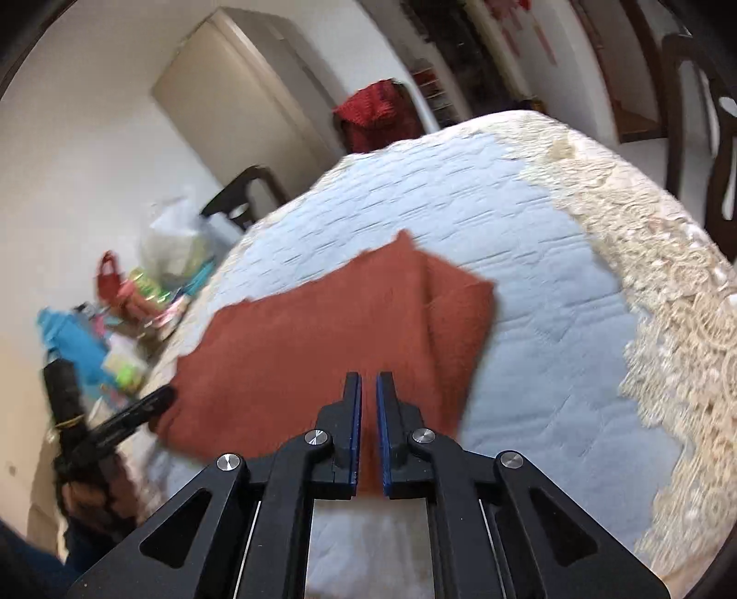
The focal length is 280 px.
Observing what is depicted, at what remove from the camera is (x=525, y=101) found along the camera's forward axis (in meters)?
2.10

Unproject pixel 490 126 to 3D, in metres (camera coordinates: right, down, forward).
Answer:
(0.211, -0.310, 0.371)

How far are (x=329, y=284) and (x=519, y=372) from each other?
181mm

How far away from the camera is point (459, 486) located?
5.6 cm

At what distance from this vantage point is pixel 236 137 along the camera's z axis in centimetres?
104.8

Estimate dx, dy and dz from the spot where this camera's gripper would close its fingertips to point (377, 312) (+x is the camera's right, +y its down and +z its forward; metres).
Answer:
(0.006, -0.035, 0.046)

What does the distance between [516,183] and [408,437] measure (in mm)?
256

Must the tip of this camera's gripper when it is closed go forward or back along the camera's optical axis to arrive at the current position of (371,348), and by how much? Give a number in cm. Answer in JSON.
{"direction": "forward", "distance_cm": 2.5}

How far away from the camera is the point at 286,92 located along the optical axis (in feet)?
2.89

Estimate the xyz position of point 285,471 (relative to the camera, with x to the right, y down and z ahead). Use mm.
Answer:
(-21, 41, 62)

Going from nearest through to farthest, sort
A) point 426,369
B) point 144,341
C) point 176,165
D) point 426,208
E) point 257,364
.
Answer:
1. point 426,369
2. point 257,364
3. point 426,208
4. point 144,341
5. point 176,165

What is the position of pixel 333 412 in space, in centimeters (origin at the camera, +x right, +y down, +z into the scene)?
(-1.1, 3.5, 9.1)

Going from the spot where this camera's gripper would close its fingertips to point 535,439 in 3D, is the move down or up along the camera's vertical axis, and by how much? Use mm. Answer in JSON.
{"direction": "down", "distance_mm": 19}

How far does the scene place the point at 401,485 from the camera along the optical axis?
0.209 ft

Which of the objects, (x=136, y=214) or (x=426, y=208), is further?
(x=136, y=214)

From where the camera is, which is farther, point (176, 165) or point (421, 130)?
point (176, 165)

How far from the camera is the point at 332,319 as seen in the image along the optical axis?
0.21 m

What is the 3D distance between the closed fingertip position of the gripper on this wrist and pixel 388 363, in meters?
0.02

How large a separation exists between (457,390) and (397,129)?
1066 millimetres

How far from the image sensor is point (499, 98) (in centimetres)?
248.6

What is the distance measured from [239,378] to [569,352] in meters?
0.23

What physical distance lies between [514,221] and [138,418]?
370 mm

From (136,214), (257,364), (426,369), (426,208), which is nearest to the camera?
(426,369)

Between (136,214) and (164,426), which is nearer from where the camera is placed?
(164,426)

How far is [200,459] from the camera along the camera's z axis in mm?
189

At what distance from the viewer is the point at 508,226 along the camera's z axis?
19.7cm

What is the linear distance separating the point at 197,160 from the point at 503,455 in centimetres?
162.4
